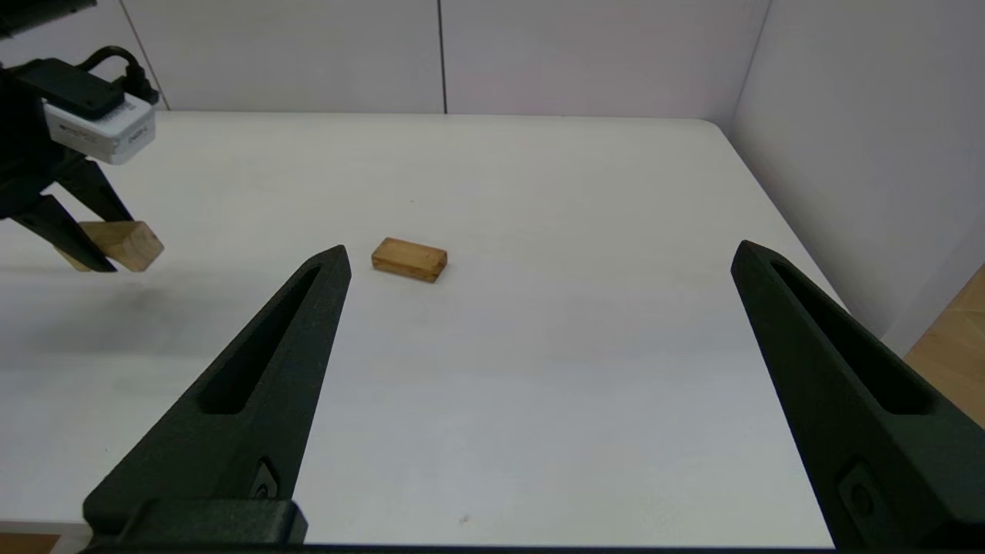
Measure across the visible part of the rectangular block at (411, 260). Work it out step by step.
Actual size: about 6.0 cm
Endpoints: (374, 251), (444, 268)
Size in the image = sqrt((444 - 374)^2 + (268 - 251)^2) = 72 px
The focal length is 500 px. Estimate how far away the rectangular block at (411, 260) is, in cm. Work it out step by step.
Distance = focal length * actual size / size in the image = 500 * 6.0 / 72 = 41.7 cm
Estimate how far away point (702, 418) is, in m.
0.302
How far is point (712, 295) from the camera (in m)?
0.391
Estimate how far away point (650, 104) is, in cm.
63.8
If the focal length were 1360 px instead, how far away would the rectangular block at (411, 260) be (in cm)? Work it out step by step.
Distance = focal length * actual size / size in the image = 1360 * 6.0 / 72 = 113.3 cm
